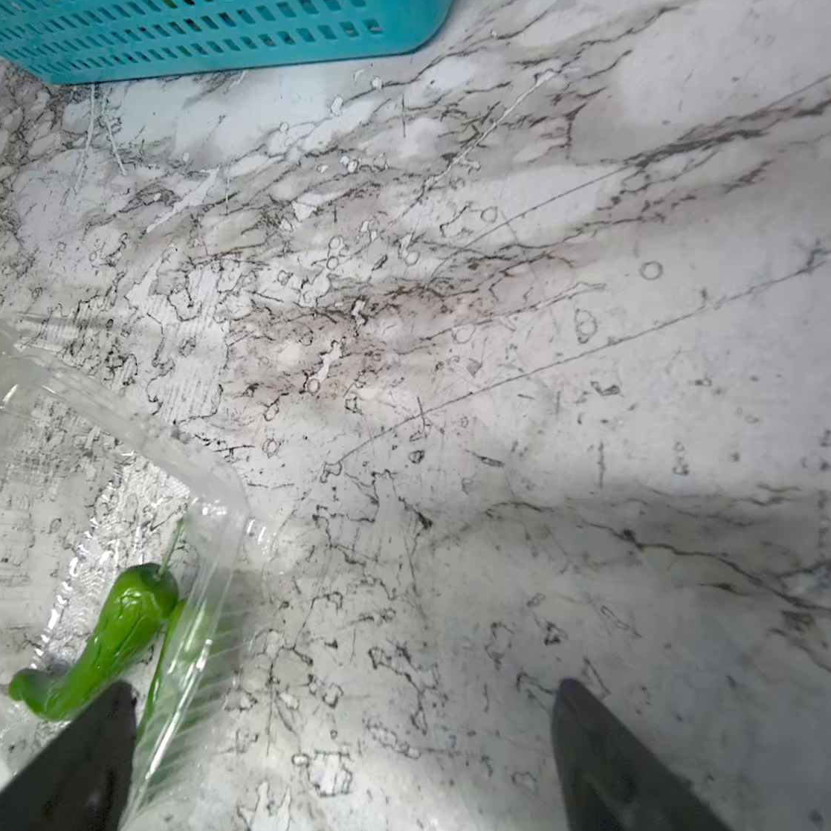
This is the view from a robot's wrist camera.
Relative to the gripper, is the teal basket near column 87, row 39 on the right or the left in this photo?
Left.
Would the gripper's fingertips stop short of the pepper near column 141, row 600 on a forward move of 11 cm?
No.
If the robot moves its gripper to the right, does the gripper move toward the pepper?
No.
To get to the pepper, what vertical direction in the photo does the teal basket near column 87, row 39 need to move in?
Down.
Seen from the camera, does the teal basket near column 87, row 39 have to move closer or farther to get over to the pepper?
Closer.
